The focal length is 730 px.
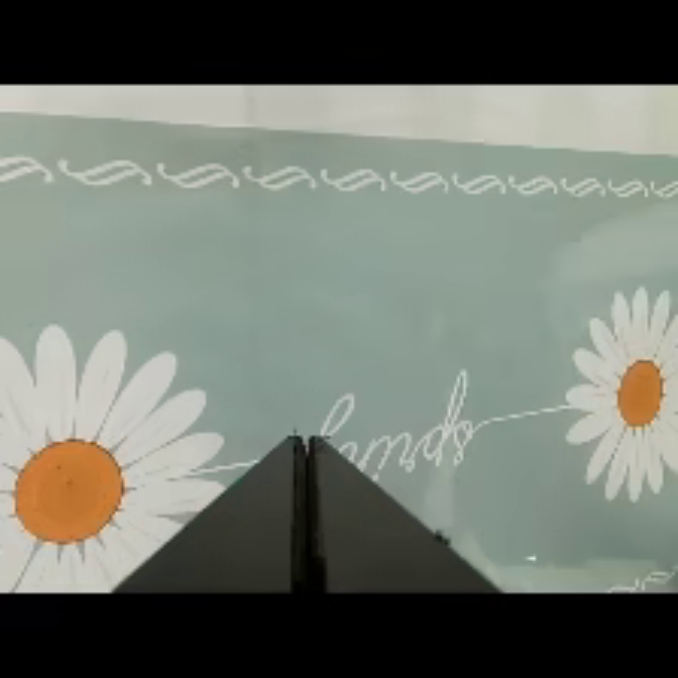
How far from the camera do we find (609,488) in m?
0.403

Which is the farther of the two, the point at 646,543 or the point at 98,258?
the point at 646,543

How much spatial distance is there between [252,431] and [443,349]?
0.100 meters

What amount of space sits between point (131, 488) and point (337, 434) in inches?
3.52

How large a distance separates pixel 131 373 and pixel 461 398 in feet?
0.516

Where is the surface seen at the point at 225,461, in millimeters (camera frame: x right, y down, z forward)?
(-36, 44, 288)

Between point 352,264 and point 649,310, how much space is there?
19.4 cm

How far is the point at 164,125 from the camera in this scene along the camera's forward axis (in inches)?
10.39

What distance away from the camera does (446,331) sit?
0.336 meters

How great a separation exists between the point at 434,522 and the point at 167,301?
0.541ft

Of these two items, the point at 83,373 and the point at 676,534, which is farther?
the point at 676,534

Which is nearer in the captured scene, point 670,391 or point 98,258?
point 98,258

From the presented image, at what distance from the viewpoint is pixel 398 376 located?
325 millimetres

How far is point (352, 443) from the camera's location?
316mm

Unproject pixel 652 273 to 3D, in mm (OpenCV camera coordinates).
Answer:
(185, -42, 401)

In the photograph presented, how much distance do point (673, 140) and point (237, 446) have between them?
29.4cm

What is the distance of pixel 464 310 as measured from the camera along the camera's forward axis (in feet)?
1.115

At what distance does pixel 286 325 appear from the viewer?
296 millimetres

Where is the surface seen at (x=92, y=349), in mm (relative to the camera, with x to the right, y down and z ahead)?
(-80, 0, 259)

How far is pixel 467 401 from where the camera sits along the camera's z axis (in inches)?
13.63

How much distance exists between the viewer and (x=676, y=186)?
40.3 cm
